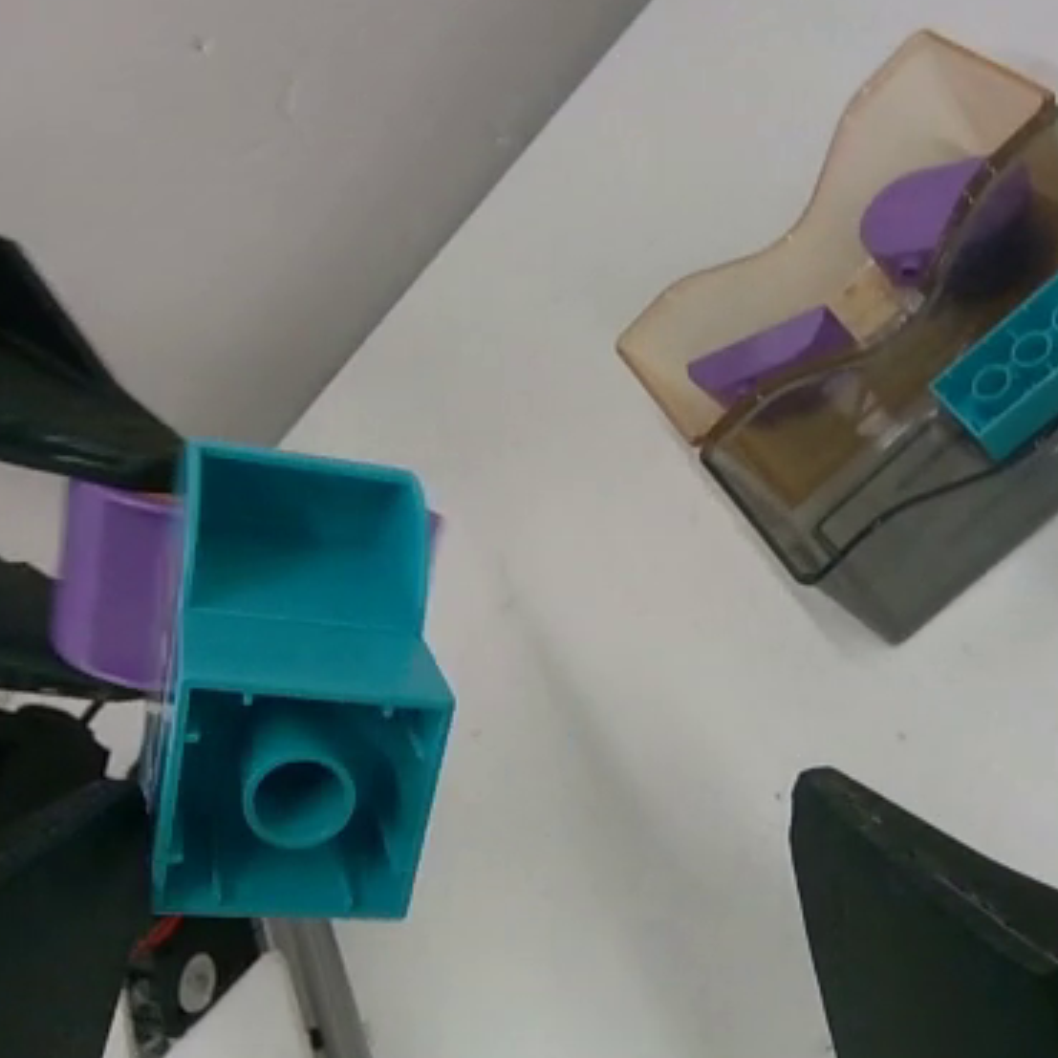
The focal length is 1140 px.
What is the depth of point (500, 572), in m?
0.557
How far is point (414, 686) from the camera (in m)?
0.136
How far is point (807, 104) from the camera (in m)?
0.536
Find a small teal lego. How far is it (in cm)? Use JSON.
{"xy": [1025, 371], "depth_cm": 37.5}
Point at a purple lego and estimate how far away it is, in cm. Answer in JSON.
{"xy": [729, 371], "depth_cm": 44.9}
